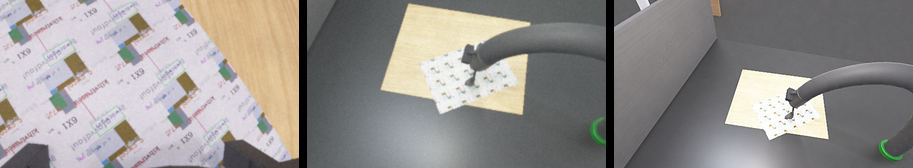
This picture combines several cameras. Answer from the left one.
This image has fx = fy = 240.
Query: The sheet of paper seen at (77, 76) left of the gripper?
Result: yes
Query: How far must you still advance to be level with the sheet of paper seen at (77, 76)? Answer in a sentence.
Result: Projected onto the approach axis, the distance from the fingertips to the sheet of paper seen at (77, 76) comes to 24mm.
